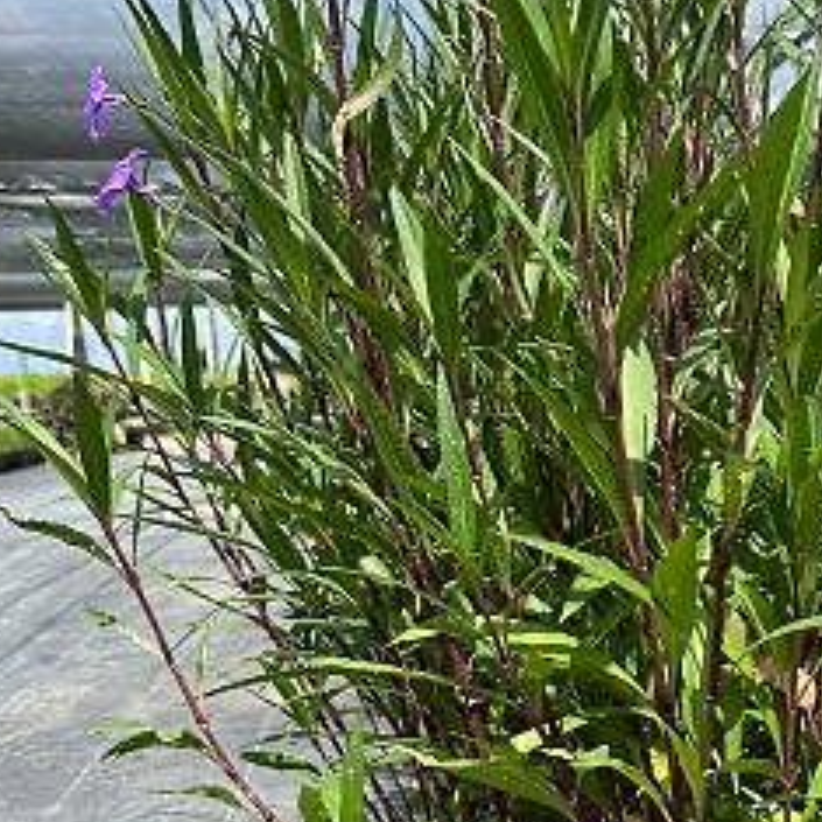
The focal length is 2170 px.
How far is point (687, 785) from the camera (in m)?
1.757
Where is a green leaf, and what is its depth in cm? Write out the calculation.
Location: (638, 400)
Edge pixels: (638, 341), (638, 463)
Span in the image = 463 − 341 = 122 px
Actual span ≈ 9.4 cm
Distance from the camera = focal length × actual span / span in the image = 2170 × 9.4 / 122 = 167.2 cm
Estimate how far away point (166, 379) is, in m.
2.071
